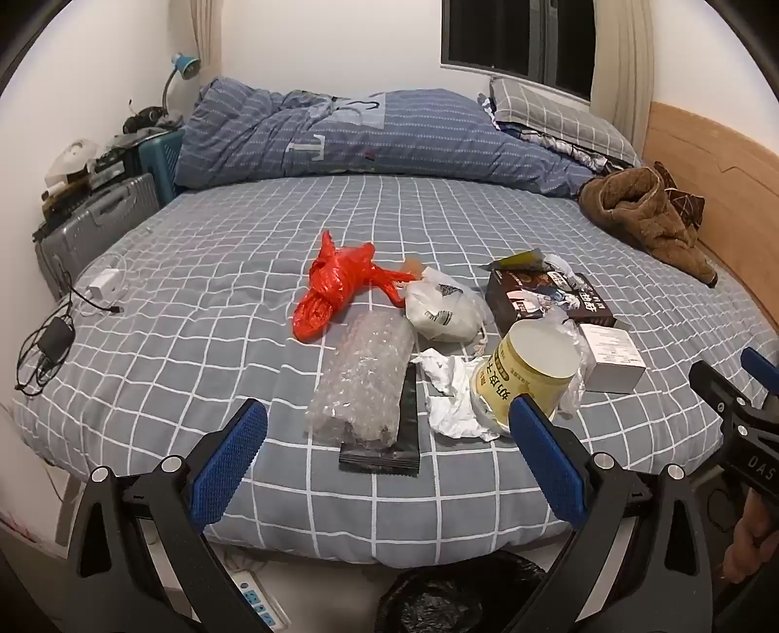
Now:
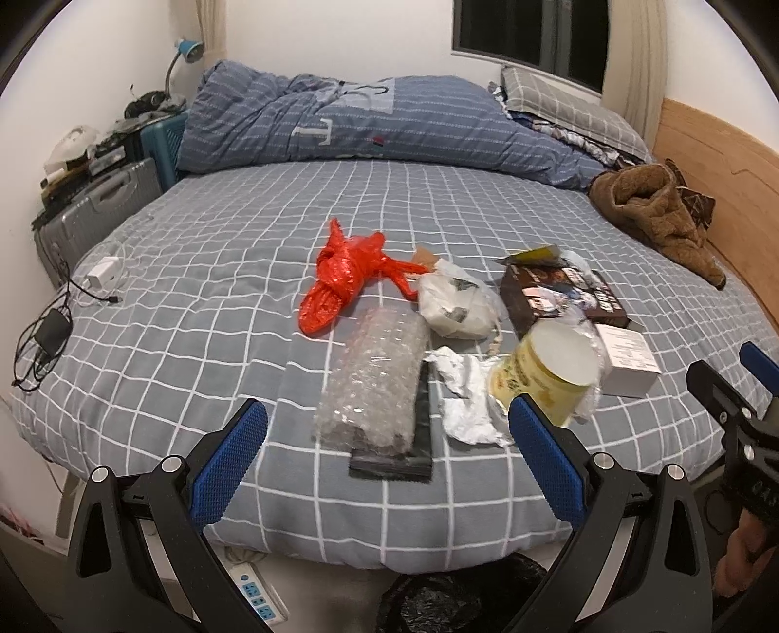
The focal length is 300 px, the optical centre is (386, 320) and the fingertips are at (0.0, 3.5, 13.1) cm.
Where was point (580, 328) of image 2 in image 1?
[562, 327]
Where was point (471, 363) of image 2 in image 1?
[455, 364]
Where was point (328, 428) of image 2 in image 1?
[319, 424]
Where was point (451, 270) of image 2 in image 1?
[437, 277]
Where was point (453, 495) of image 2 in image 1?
[440, 488]
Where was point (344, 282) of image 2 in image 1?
[335, 290]
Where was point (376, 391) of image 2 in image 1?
[364, 388]
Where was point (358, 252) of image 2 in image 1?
[348, 262]
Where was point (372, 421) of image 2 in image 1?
[360, 415]
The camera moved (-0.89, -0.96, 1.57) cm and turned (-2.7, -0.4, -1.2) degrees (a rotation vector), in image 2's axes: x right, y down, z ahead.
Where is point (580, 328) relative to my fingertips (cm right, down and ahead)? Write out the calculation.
Same point in image 1: (562, 327)
Lens distortion: too large to triangulate
Depth by eye ≈ 23.5 cm
Right of the camera ≈ 17.8 cm
Down from the camera ≈ 0.8 cm
From the fingertips = (right, down, depth) - fingertips = (17.8, 0.8, 23.5) - (0.0, 3.5, 13.1) = (17.8, -2.7, 10.4) cm
Would closing now pinch that exact spot? no
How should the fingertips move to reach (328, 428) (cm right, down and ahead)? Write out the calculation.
Same point in image 1: (319, 424)
Lens distortion: small
Without the rotation = (319, 424) rotated by (2.7, 0.4, 1.2) degrees = (320, 407)
Shift in y = 407 - 428 = -21 px
Pixels from centre = 407 - 320 = 87 px
Depth = (focal length × move down - pixels from centre × move ahead) / shift = (300 × (-0.96) - 87 × 1.57) / (-21) = (-288 - 136.59) / (-21) = -424.59 / (-21) = 20.2 cm
Right of the camera ≈ -4.2 cm
Down from the camera ≈ 7.8 cm
From the fingertips = (right, down, depth) - fingertips = (-4.2, 7.8, 20.2) - (0.0, 3.5, 13.1) = (-4.2, 4.3, 7.1) cm
Would closing now pinch that exact spot? no
